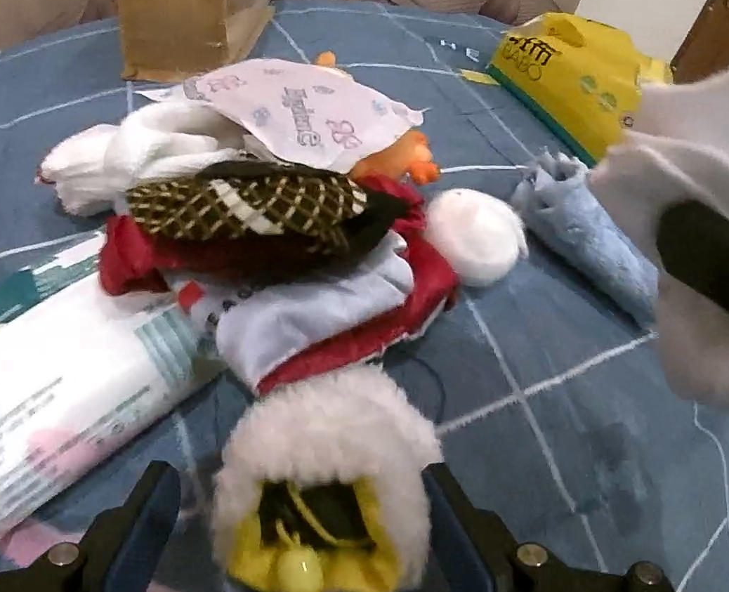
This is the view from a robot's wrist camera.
Give me the direct distance from the spot at pixel (15,161) to the spot at pixel (343,544). Report lengths in cm. Tell me briefly.
approx 24.7 cm
I need the depth offset of the spot at pixel (357,254) relative to the spot at pixel (8,591), please. Report lengths in cm. Tell me briefly.
About 6.5 cm.
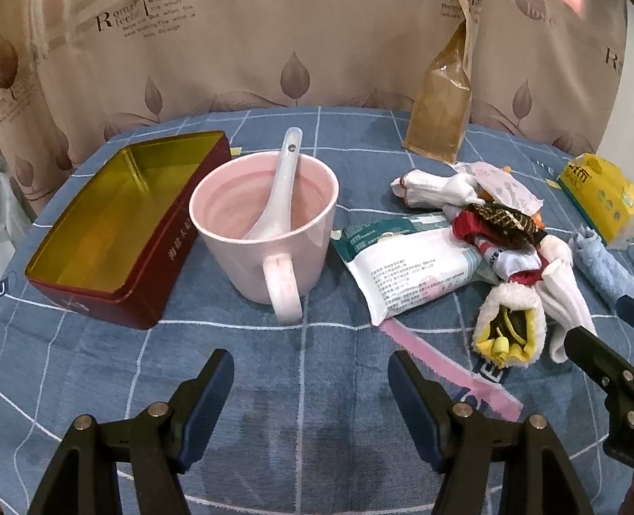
Give me the direct distance from the spot at pixel (227,159) to the spot at pixel (481,261). Report lengths in cm. Tell me briefly.
approx 28.4 cm
